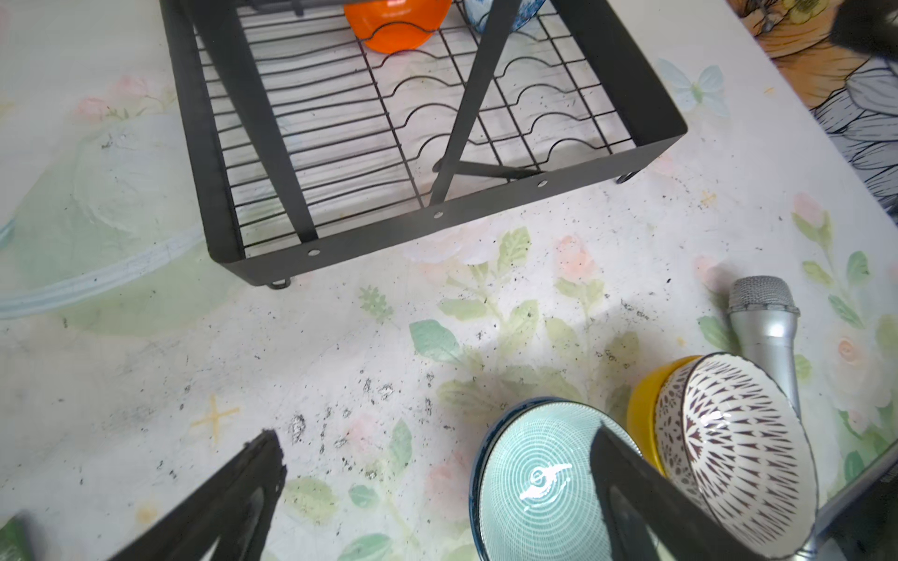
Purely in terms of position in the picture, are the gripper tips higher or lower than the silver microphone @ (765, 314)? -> The gripper tips are lower in the picture.
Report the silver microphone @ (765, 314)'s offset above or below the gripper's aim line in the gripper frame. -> In gripper coordinates, the vertical correction needed to align with the silver microphone @ (765, 314) is 7.6 cm down.
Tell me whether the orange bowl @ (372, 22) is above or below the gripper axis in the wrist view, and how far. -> In the gripper's frame, the orange bowl @ (372, 22) sits relative to its pointing line, up or down, at 15.5 cm up.
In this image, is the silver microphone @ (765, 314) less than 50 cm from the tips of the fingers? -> Yep.
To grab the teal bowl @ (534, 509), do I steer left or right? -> The lateral correction needed for the teal bowl @ (534, 509) is to the right.
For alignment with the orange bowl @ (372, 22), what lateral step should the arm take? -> The left-right offset of the orange bowl @ (372, 22) with respect to the end effector is 6.2 cm to the left.
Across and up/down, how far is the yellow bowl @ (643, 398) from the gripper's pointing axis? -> In gripper coordinates, pointing the fingers straight at the yellow bowl @ (643, 398) calls for a shift of 16.1 cm to the right and 10.3 cm down.
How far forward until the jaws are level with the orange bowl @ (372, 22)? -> The approach-axis offset between the TCP and the orange bowl @ (372, 22) is 33.3 cm.
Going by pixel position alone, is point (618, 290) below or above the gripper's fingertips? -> Point (618, 290) appears above the gripper's fingertips in the shot.
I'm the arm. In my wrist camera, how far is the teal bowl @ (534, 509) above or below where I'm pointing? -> To line the gripper up with the teal bowl @ (534, 509) in its own frame, it must move 15.5 cm down.
